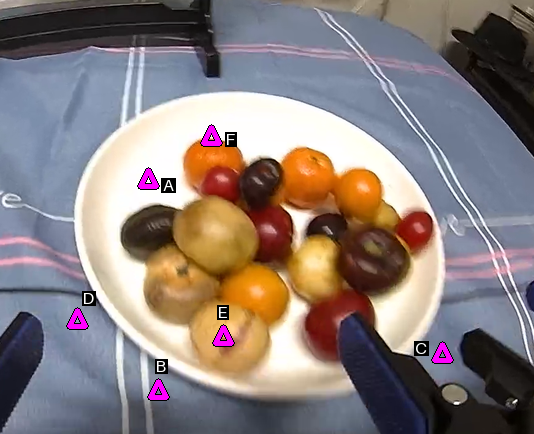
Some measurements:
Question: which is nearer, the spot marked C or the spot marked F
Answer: spot marked C

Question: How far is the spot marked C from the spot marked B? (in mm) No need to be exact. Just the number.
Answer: 190

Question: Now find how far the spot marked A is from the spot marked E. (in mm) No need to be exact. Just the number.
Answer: 148

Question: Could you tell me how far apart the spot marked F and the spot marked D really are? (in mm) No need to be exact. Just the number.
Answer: 186

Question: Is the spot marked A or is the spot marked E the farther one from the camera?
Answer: spot marked A

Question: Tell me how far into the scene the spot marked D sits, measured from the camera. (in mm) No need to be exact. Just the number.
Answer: 187

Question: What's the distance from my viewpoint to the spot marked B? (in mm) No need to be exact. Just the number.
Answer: 178

